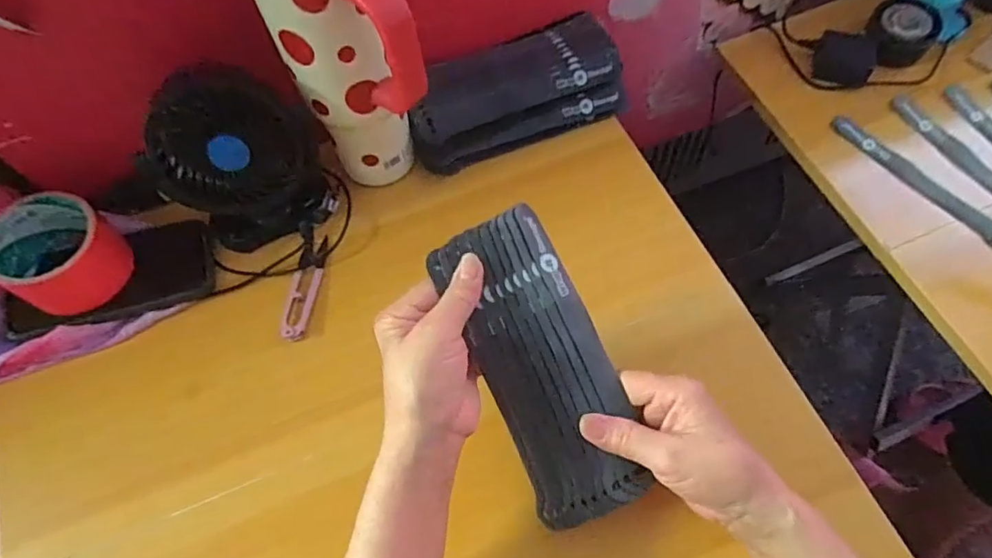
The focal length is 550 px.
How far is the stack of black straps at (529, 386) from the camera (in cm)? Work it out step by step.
Edges: (477, 226), (609, 514)
Actual span ≈ 20.5 cm
Apparent span = sqrt((609 - 477)^2 + (514 - 226)^2) = 317 px
Depth = focal length * actual span / apparent span = 550 * 20.5 / 317 = 35.6 cm
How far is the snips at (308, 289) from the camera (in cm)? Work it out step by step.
Edges: (324, 239), (296, 341)
Actual span ≈ 9.0 cm
Apparent span = sqrt((324 - 296)^2 + (341 - 239)^2) = 106 px
Depth = focal length * actual span / apparent span = 550 * 9.0 / 106 = 46.7 cm
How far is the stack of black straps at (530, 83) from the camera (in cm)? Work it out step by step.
Edges: (410, 131), (620, 58)
Actual span ≈ 20.6 cm
Apparent span = sqrt((620 - 410)^2 + (131 - 58)^2) = 222 px
Depth = focal length * actual span / apparent span = 550 * 20.6 / 222 = 51.0 cm
